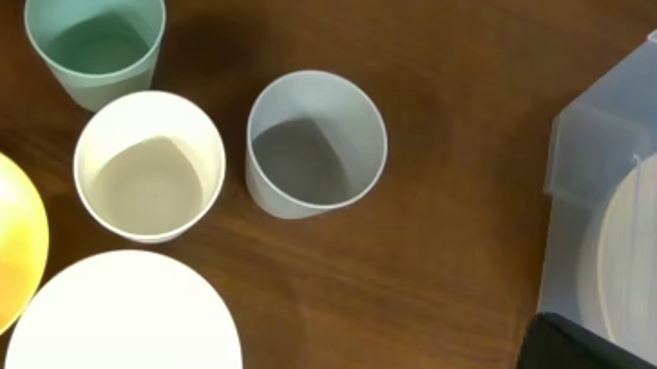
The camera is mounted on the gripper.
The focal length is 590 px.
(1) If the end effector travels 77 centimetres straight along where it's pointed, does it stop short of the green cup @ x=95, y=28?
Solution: No.
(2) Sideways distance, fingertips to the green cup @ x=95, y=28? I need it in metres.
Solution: Left by 0.100 metres.
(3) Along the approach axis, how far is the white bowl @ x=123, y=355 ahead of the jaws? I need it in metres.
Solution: Approximately 0.180 metres.
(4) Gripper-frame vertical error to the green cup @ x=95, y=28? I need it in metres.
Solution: Down by 0.032 metres.
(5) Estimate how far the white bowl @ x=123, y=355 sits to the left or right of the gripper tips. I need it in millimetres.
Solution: Left by 70 millimetres.
